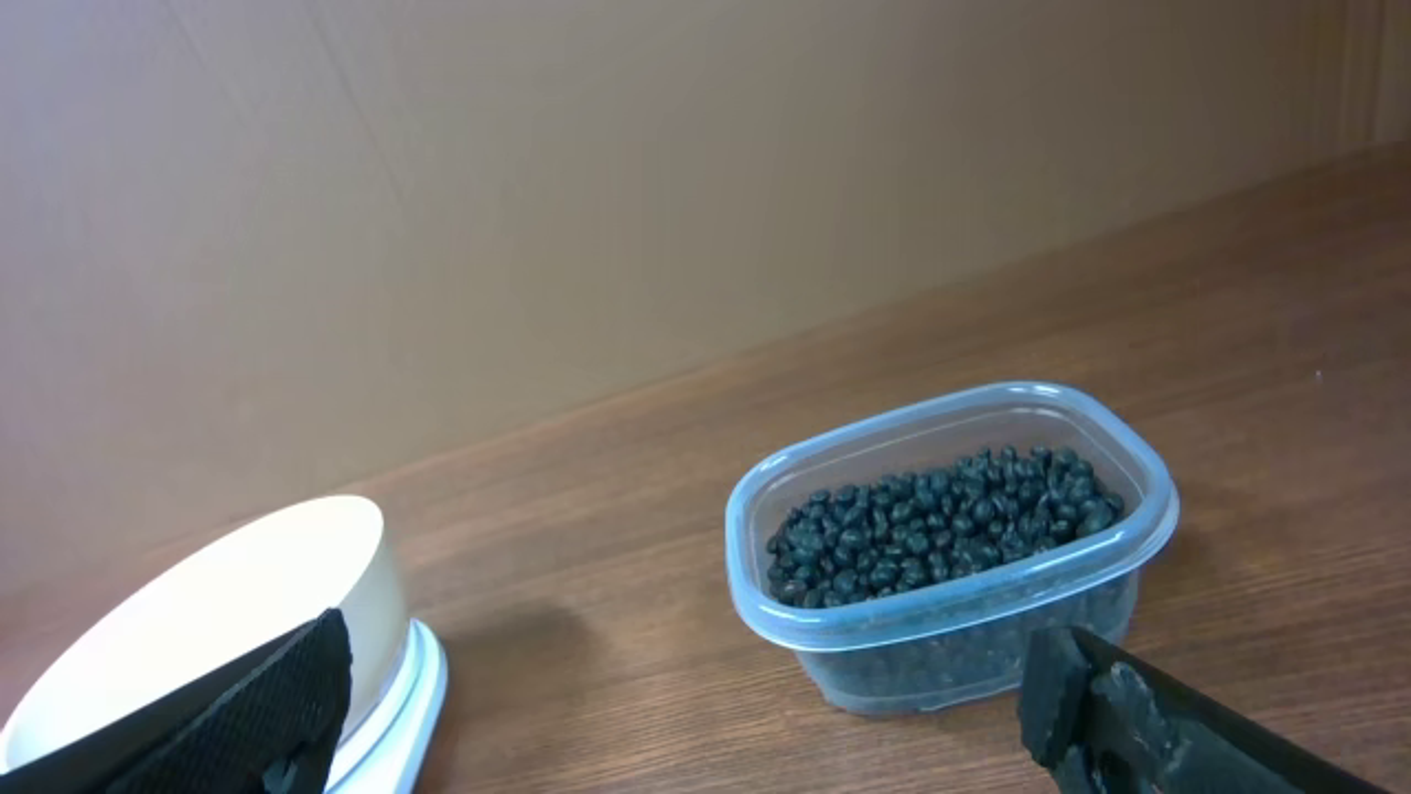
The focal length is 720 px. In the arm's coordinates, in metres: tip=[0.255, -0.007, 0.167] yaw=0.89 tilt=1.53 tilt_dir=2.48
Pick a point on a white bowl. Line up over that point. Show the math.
White bowl: at (300, 563)
Where the gripper would land: below the image
Gap right in the image ≈ -0.277 m
Gap up in the image ≈ 0.242 m
Image right, in the arm's axes = (cos(yaw), sin(yaw)) = (cos(0.89), sin(0.89)) = (0.629, 0.777)
Image up, in the arm's axes = (-sin(yaw), cos(yaw)) = (-0.777, 0.629)
Move = gap right · image right + gap up · image up = -0.277 · (0.629, 0.777) + 0.242 · (-0.777, 0.629) = (-0.362, -0.063) m
Target = tip + move = (0.255, -0.007) + (-0.362, -0.063) = (-0.107, -0.070) m
Distance to move = √((-0.362)² + (-0.063)²) = 0.367 m
Lined up before moving (within 0.02 m)? 0.367 ≥ 0.02, so no
